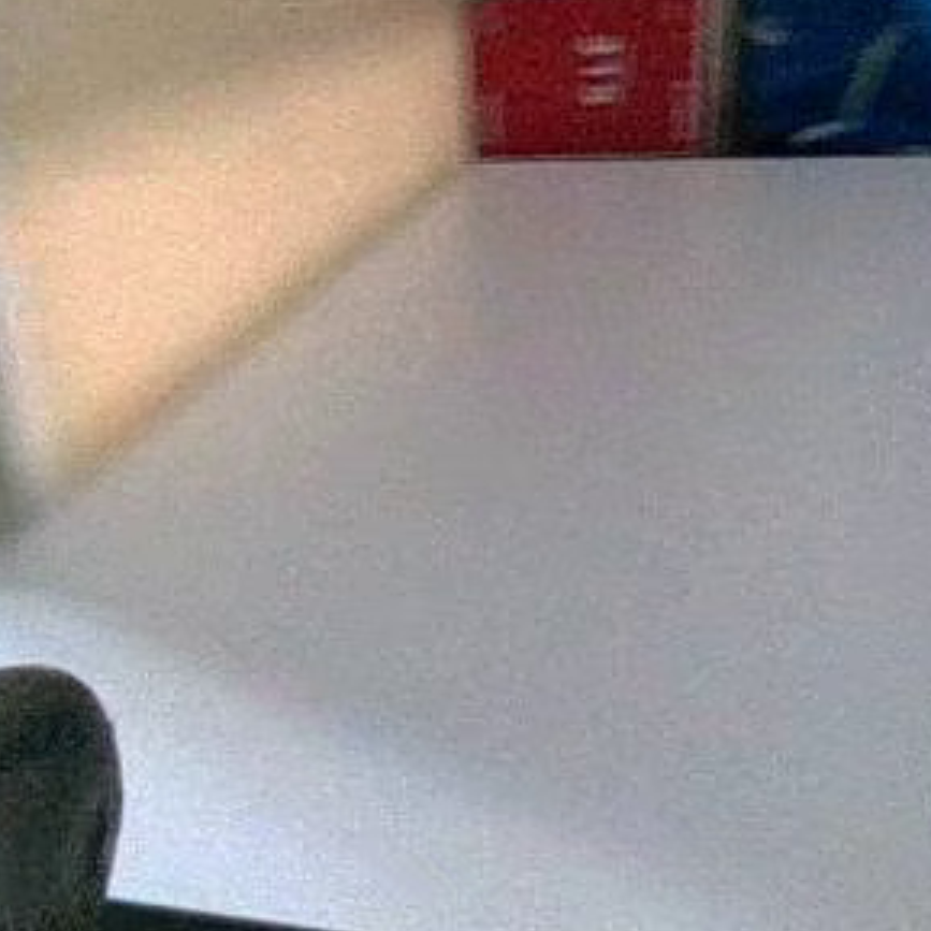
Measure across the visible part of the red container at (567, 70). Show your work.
Real span ≈ 14.0 cm
Endpoints: (479, 73), (705, 66)
Span in the image = √((705 − 479)² + (73 − 66)²) = 226 px
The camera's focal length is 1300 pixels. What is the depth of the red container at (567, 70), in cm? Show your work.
Depth = focal length × real span ÷ span in the image = 1300 × 14.0 ÷ 226 = 80.5 cm
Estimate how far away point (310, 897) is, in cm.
21.7
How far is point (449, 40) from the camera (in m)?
0.799
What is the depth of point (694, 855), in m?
0.221
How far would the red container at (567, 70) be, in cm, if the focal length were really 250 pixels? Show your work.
Depth = focal length × real span ÷ span in the image = 250 × 14.0 ÷ 226 = 15.5 cm
